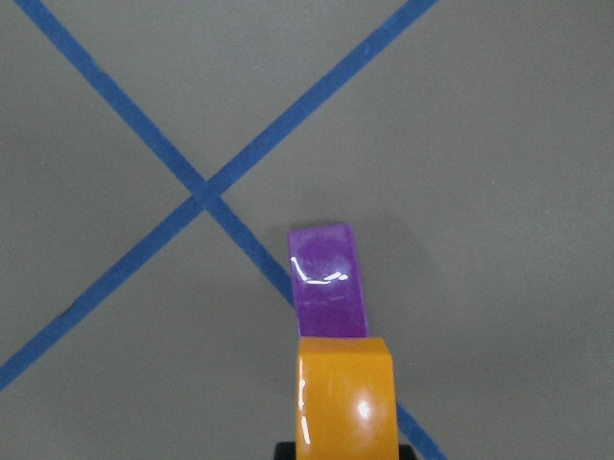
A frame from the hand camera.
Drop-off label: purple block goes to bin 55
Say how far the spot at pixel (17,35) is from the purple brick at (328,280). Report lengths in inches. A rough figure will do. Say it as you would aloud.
eight inches

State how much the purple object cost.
I can't tell the purple object's price from the photo.

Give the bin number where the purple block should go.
The purple block should go to bin 55.

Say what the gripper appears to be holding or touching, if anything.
The gripper appears to be holding a shiny orange block.

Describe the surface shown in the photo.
It is a plain grey surface with blue lines crossing it.

